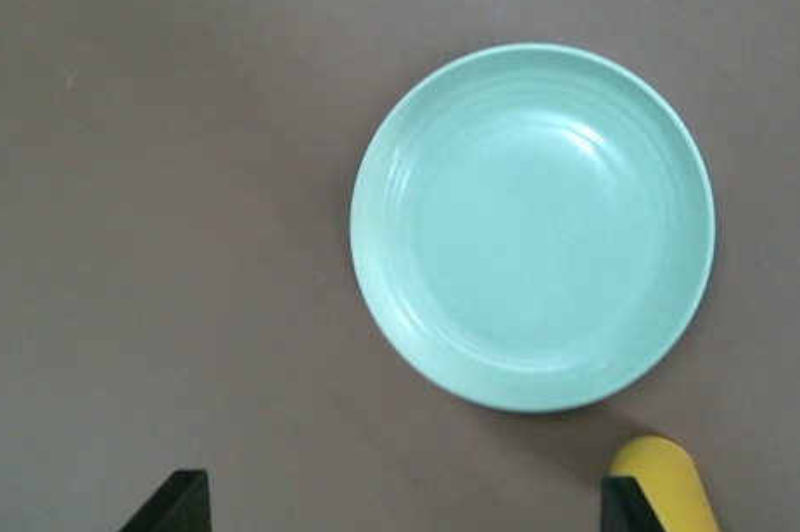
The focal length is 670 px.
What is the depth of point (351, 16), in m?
0.405
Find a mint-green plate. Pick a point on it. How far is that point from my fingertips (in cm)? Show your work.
Where the fingertips would meet: pixel (411, 489), depth ≈ 16.4 cm
Mint-green plate: pixel (533, 225), depth ≈ 38.0 cm
Ahead = object depth - fingertip depth = 38.0 - 16.4 = 21.6 cm
Right of the fingertips ≈ 5.5 cm
Down from the fingertips ≈ -7.2 cm
Total distance = √(ahead² + right² + down²) = √(21.6² + 5.5² + (-7.2)²) = 23.4 cm
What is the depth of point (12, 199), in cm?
47.4
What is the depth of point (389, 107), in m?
0.402
